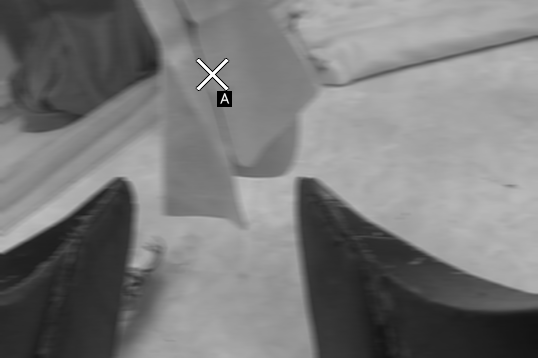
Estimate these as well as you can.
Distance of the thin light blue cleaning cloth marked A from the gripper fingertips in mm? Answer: approx. 37 mm
